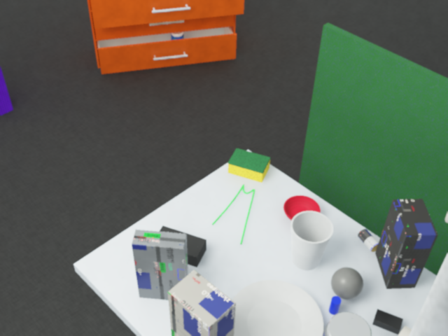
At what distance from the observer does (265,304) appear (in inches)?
45.73

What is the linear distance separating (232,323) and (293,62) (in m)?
2.122

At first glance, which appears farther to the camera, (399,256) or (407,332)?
(399,256)

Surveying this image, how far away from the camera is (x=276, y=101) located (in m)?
2.687

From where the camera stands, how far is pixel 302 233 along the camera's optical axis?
1.242m

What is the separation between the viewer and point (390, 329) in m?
1.119

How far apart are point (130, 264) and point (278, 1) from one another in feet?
8.457

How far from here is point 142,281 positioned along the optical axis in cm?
113.0

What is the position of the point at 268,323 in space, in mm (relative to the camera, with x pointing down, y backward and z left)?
(313, -1129, -89)

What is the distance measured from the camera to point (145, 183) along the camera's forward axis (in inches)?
89.44

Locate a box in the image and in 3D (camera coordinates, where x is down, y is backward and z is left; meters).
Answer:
(159,262), at (0.181, -1.080, 0.124)

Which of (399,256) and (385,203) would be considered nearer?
(399,256)

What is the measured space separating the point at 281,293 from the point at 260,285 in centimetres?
4.8

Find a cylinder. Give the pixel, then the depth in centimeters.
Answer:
(334,305), 112.8 centimeters

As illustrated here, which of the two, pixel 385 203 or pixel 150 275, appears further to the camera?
pixel 385 203

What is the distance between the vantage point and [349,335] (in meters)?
0.946

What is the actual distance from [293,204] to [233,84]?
151.6 centimetres

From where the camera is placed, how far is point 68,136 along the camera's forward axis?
8.115 feet

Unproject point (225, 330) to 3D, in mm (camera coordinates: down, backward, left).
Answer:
(292, -1008, -3)
